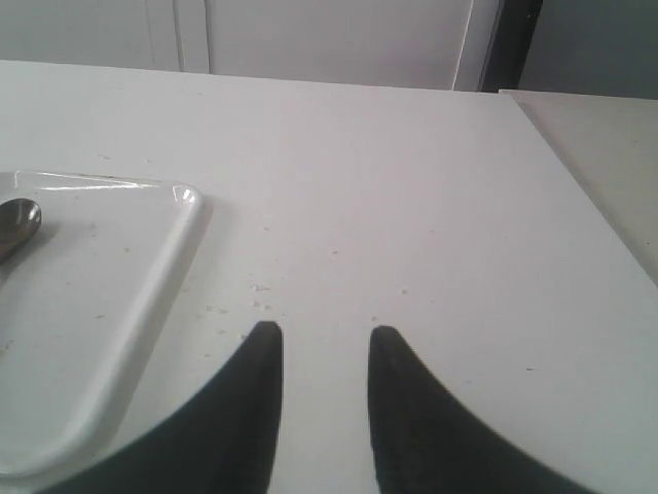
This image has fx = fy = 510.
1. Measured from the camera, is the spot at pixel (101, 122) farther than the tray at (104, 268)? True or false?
true
